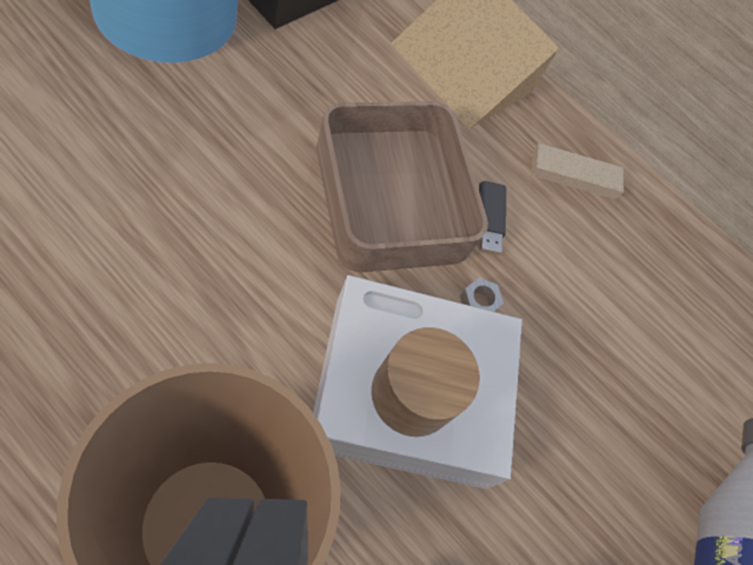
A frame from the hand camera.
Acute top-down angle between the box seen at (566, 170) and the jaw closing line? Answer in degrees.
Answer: 8 deg
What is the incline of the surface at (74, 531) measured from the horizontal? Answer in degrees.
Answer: 82 deg
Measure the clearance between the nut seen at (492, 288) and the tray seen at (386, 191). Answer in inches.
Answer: 0.6 in
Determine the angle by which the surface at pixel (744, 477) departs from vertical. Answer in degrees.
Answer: 16 deg
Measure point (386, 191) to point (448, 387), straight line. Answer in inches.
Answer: 5.8 in
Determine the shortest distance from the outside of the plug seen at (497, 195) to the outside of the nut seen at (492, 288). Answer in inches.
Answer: 0.8 in
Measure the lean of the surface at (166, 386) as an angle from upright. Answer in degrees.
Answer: 8 deg
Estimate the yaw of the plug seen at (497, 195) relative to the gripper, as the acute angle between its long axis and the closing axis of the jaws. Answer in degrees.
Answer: 85 deg
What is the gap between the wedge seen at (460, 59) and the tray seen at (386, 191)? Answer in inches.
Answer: 0.9 in
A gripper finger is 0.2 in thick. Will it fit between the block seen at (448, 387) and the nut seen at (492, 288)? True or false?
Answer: true
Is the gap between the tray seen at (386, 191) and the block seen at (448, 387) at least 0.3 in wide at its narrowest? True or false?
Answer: true
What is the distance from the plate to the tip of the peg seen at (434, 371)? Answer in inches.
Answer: 1.3 in
